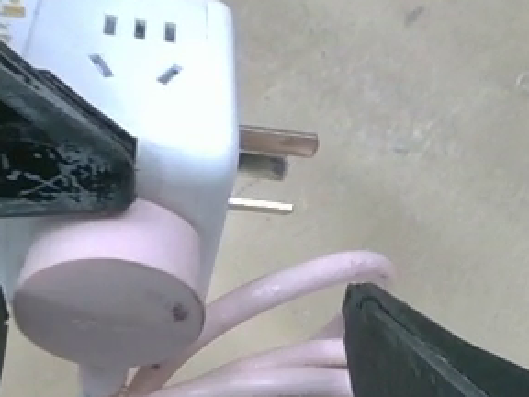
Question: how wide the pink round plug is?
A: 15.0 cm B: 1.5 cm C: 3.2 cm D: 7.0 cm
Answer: C

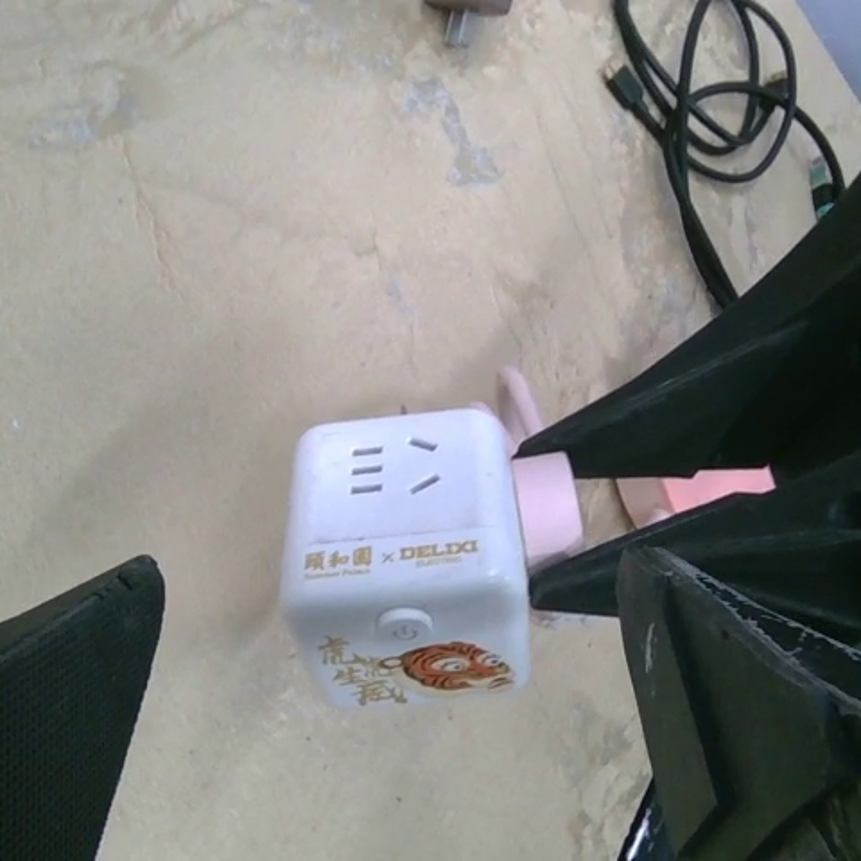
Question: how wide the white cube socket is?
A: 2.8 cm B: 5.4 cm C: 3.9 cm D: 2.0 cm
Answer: B

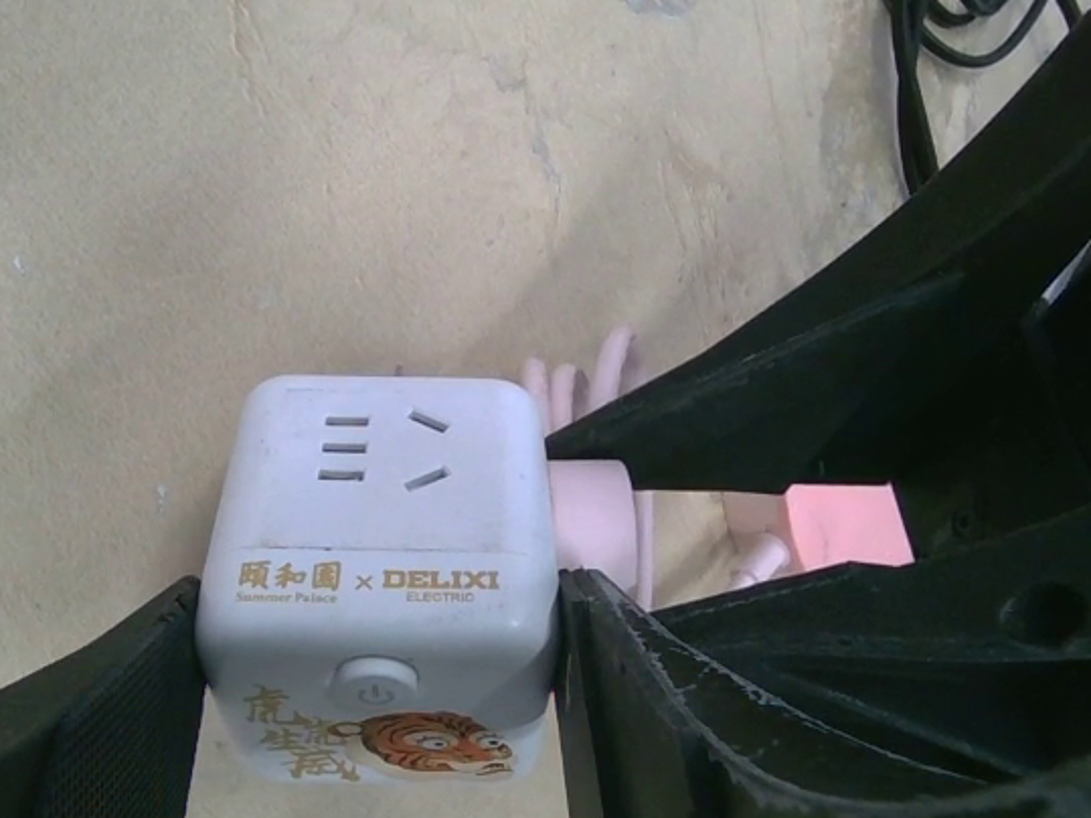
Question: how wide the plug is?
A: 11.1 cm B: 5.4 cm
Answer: B

